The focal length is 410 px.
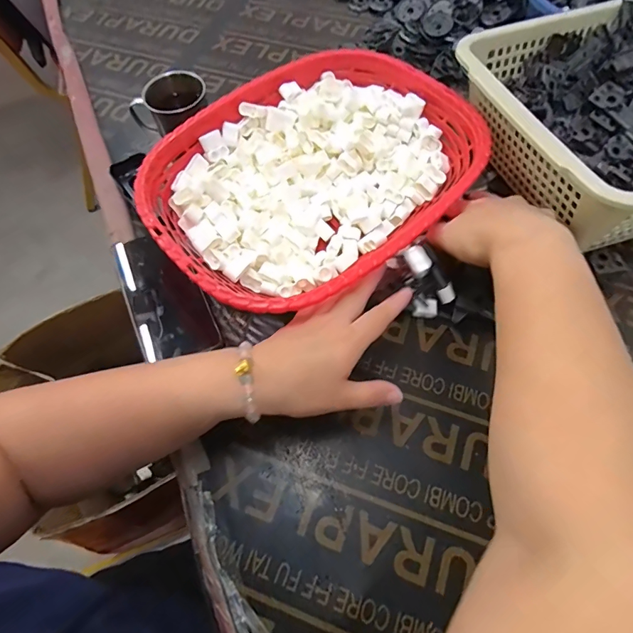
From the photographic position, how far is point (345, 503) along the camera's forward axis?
361 millimetres

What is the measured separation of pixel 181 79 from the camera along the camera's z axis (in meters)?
0.516

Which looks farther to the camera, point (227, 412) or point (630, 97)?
point (630, 97)

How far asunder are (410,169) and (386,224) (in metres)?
0.075

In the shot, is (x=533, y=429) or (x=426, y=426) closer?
(x=533, y=429)

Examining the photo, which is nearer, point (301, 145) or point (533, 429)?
point (533, 429)

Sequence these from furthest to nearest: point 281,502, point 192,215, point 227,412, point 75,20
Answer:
1. point 75,20
2. point 192,215
3. point 281,502
4. point 227,412

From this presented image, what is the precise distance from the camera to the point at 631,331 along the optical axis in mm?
422

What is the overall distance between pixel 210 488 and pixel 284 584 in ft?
0.323

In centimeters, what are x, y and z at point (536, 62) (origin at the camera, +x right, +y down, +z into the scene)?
(26.5, -30.5, 49.8)

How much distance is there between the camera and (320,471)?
373 millimetres

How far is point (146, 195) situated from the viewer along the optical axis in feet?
1.353

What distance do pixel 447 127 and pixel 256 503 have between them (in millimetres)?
445

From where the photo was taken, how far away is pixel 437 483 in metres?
0.366

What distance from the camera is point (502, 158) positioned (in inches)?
18.63

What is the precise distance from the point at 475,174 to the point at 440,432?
0.251m

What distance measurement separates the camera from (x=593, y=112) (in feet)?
1.621

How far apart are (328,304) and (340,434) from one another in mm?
123

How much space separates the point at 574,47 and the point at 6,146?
1704 millimetres

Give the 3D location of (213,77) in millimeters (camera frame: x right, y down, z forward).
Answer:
(-152, -355, 614)

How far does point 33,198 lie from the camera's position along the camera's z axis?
1387 millimetres

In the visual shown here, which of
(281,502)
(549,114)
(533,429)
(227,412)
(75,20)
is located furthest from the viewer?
(75,20)

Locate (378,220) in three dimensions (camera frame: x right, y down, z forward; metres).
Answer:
(0.069, -0.108, 0.464)
